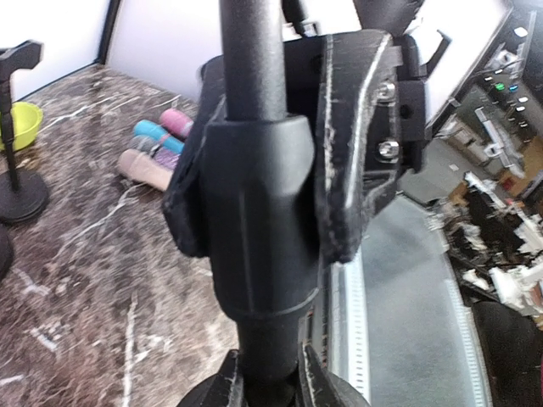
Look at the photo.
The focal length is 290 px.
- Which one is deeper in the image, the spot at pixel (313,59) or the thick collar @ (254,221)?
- The spot at pixel (313,59) sits farther back.
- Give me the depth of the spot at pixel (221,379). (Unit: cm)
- It's 6.8 cm away.
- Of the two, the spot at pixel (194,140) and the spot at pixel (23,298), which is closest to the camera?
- I'd say the spot at pixel (194,140).
